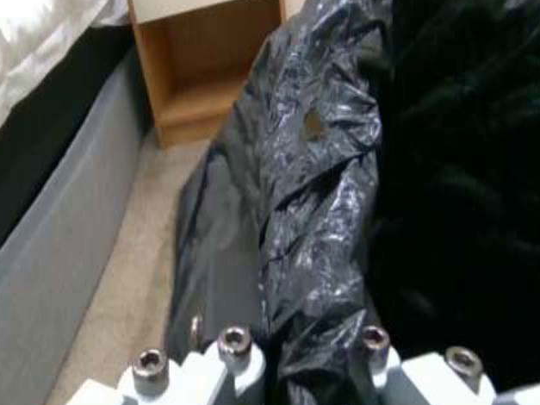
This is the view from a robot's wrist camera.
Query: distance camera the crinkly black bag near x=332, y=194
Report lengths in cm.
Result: Estimated at 11.6 cm.
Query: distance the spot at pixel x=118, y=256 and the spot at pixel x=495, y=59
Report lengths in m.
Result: Best guess: 0.847 m.
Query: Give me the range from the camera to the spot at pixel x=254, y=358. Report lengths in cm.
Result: About 9.4 cm from the camera.
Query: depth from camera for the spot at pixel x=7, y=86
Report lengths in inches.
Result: Somewhere near 24.0 in.
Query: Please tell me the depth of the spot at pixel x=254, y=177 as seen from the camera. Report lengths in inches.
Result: It's 5.4 in away.
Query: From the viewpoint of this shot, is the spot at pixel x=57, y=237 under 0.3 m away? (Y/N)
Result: N.
